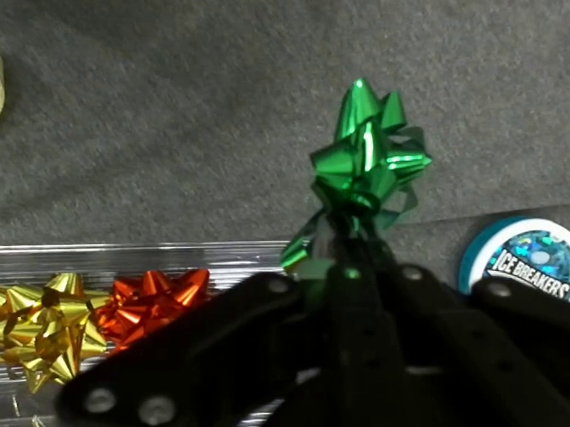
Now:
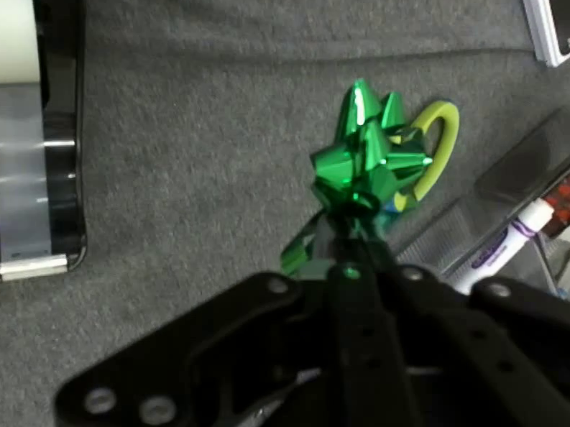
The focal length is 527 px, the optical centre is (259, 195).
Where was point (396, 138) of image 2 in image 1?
moved
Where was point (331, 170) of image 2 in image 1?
moved
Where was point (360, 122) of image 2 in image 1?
moved
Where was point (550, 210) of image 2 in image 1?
out of view
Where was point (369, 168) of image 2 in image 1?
moved
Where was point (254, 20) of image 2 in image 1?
out of view
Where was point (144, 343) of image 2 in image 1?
on the gripper
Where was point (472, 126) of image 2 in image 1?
out of view
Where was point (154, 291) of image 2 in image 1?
out of view
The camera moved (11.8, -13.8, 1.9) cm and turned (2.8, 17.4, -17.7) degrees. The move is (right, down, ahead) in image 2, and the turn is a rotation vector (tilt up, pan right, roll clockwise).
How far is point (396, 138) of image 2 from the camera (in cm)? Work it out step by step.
Same point in image 1: it moved, so can't triangulate
Depth by eye: about 16.1 cm
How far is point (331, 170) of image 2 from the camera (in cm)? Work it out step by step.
Same point in image 1: it moved, so can't triangulate
Depth by eye: about 15.9 cm
